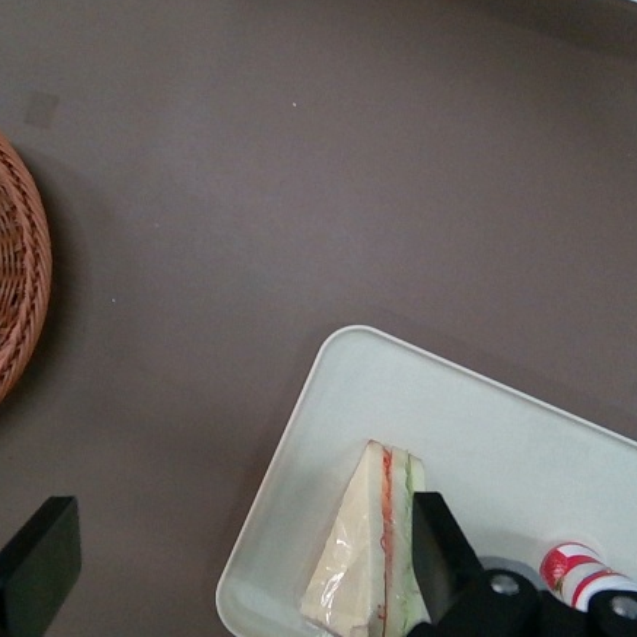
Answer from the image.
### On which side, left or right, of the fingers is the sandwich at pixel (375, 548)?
right

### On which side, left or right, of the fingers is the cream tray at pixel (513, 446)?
right

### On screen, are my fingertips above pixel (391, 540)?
Yes.

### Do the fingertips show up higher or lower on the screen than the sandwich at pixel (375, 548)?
The fingertips are higher in the picture.

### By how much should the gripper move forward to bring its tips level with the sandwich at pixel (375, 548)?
Still 242 mm.

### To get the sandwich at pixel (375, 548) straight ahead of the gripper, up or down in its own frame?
For pointing at the sandwich at pixel (375, 548), the required vertical shift in the end effector's frame is down.

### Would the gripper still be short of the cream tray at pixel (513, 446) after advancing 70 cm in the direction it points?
No

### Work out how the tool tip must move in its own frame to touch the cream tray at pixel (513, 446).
You'd move 197 mm to the right, 114 mm down and 269 mm forward.

